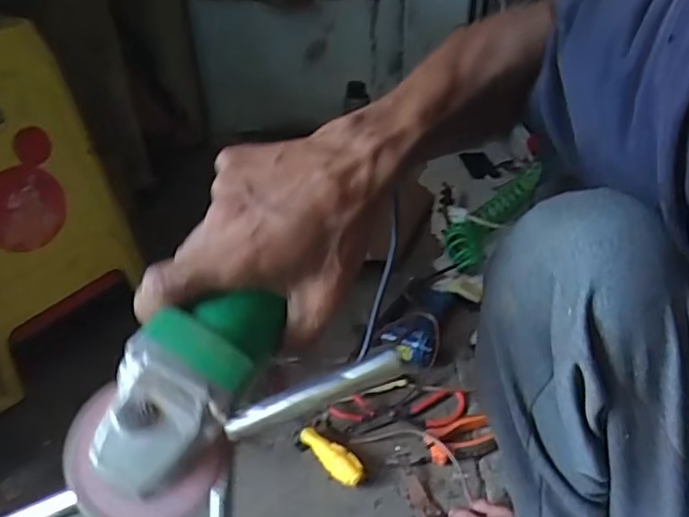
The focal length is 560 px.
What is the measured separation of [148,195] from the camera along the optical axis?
129.0 cm

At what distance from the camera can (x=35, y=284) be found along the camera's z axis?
0.803 metres

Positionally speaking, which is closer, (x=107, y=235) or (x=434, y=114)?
(x=434, y=114)

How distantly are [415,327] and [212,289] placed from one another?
0.607 meters

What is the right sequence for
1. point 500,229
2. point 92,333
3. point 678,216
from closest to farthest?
1. point 678,216
2. point 92,333
3. point 500,229

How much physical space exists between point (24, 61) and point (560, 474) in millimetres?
741

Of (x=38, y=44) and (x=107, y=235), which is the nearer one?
(x=38, y=44)

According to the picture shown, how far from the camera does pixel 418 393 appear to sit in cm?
83.0

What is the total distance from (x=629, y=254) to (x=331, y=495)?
52.7 centimetres

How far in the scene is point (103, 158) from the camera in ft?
3.755

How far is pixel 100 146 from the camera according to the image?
1128 millimetres

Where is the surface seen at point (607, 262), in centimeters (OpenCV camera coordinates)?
(14.0, 0.2, 30.0)

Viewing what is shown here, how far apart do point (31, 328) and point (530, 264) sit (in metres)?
0.735

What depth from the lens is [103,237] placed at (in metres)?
0.856

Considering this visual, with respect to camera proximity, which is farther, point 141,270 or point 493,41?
point 141,270

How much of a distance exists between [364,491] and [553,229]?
1.607 feet

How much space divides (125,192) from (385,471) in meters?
0.842

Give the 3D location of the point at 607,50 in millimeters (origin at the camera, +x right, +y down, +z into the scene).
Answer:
(151, -119, 324)

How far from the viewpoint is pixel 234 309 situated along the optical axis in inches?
12.34

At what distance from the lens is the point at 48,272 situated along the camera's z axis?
2.659 feet

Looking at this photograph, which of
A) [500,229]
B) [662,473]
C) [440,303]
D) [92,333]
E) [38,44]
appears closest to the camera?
[662,473]

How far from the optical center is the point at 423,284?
1.022 m

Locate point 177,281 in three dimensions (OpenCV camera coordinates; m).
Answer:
(-0.088, 0.012, 0.296)
